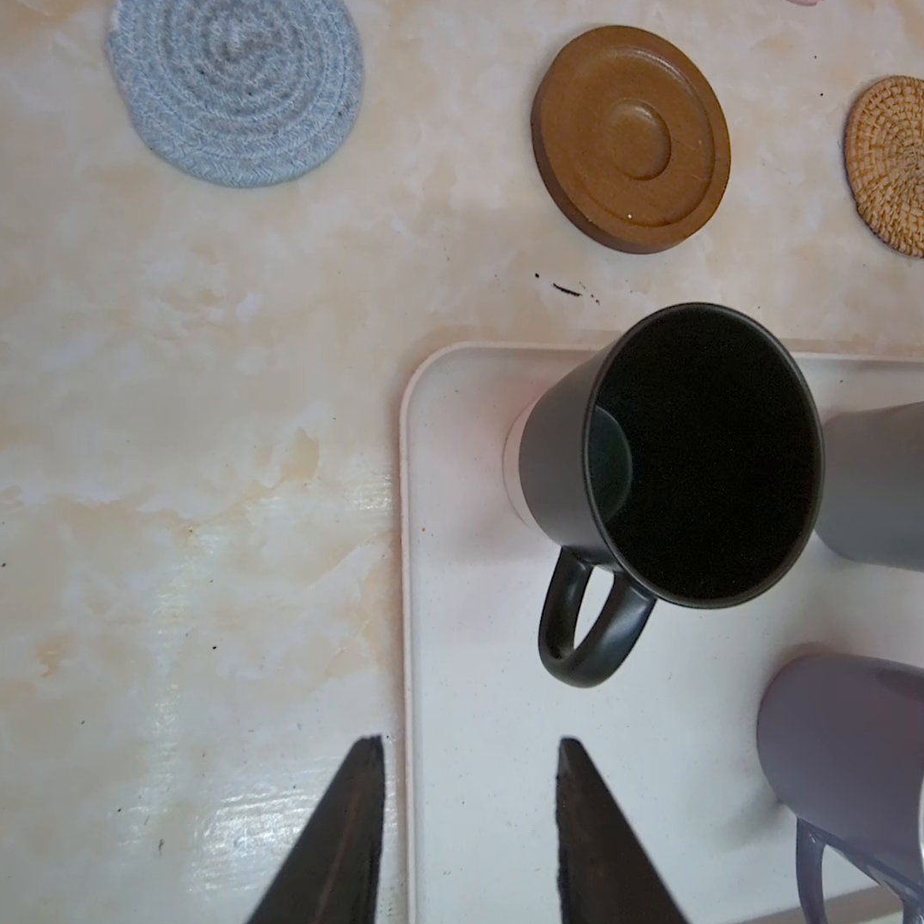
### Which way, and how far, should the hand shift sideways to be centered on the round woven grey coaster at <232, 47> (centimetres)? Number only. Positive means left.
+9.9

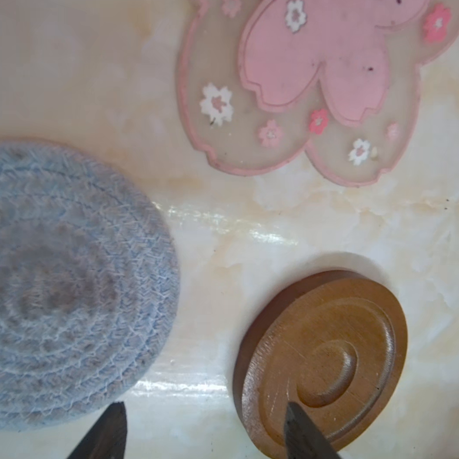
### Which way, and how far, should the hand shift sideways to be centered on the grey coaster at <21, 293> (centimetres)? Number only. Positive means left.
+6.7

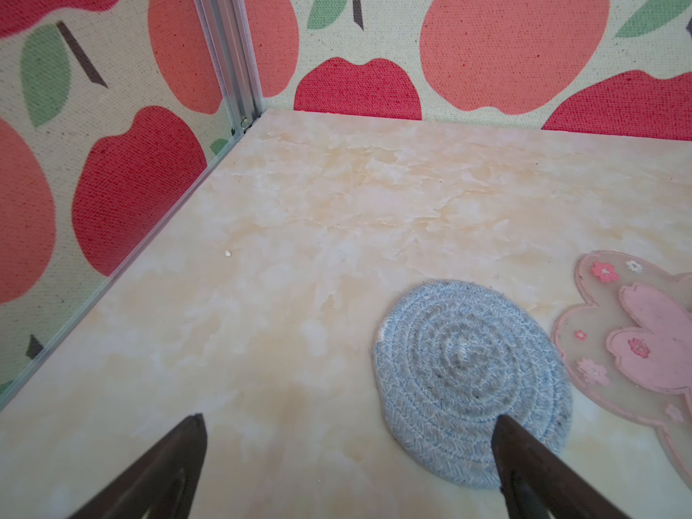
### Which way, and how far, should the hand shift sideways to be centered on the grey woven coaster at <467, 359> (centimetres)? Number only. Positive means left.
-7.0

